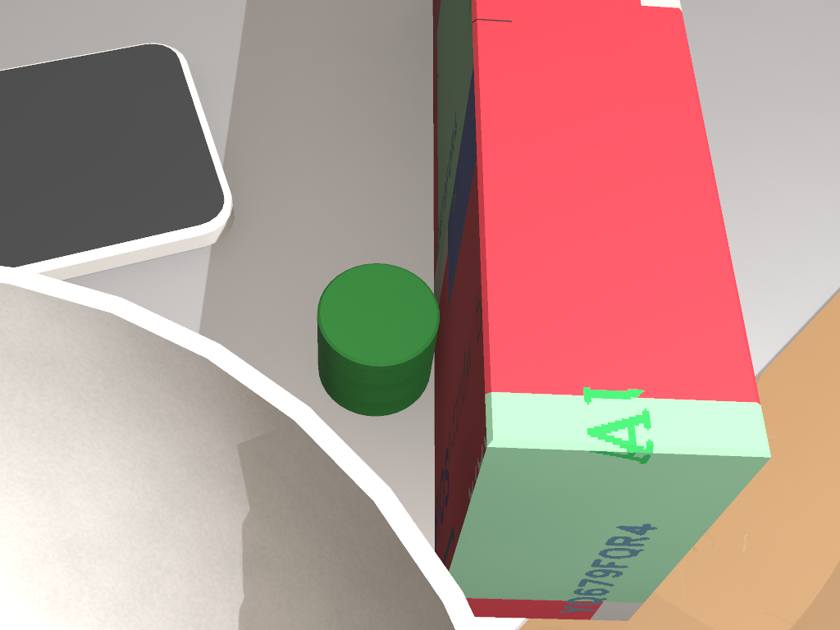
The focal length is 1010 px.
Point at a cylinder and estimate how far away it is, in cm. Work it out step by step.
Pixel: (376, 338)
Endpoints: (378, 263), (378, 416)
Size in pixels = 416 - 263 = 153 px
True size: about 3.5 cm
Distance from the camera = focal length * true size / size in pixels = 1010 * 3.5 / 153 = 23.1 cm
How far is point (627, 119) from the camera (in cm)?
17.6
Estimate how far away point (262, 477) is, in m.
0.160
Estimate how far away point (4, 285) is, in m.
0.154
